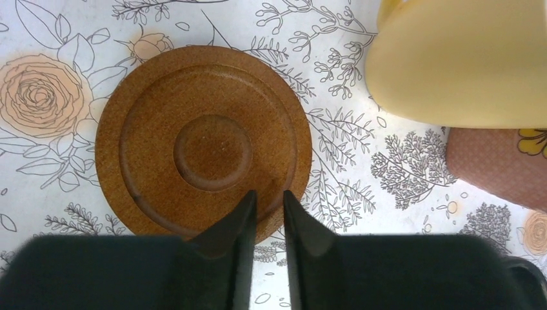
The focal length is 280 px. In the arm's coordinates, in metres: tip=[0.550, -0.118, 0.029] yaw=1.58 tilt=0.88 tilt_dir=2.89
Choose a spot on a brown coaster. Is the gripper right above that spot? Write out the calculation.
Brown coaster: pixel (204, 139)
Going straight down, the gripper lands at: (267, 191)
Offset right in the image ≈ -0.034 m
Offset up in the image ≈ 0.029 m
Image right, in the arm's axes = (cos(yaw), sin(yaw)) = (cos(1.58), sin(1.58)) = (-0.009, 1.000)
Image up, in the arm's axes = (-sin(yaw), cos(yaw)) = (-1.000, -0.009)
Move = offset right × image right + offset up × image up = -0.034 × (-0.009, 1.000) + 0.029 × (-1.000, -0.009) = (-0.029, -0.034) m
Target = tip + move = (0.550, -0.118) + (-0.029, -0.034) = (0.521, -0.152) m
Distance to move = √((-0.029)² + (-0.034)²) = 0.045 m
Lined up (within 0.02 m)? 0.045 ≥ 0.02, so no
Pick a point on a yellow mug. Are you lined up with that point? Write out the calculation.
Yellow mug: pixel (457, 64)
Going straight down, the gripper lands at: (267, 191)
Offset right in the image ≈ 0.059 m
Offset up in the image ≈ 0.057 m
Image right, in the arm's axes = (cos(yaw), sin(yaw)) = (cos(1.58), sin(1.58)) = (-0.009, 1.000)
Image up, in the arm's axes = (-sin(yaw), cos(yaw)) = (-1.000, -0.009)
Move = offset right × image right + offset up × image up = 0.059 × (-0.009, 1.000) + 0.057 × (-1.000, -0.009) = (-0.058, 0.058) m
Target = tip + move = (0.550, -0.118) + (-0.058, 0.058) = (0.492, -0.060) m
Distance to move = √((-0.058)² + 0.058²) = 0.082 m
Lined up (within 0.02 m)? 0.082 ≥ 0.02, so no
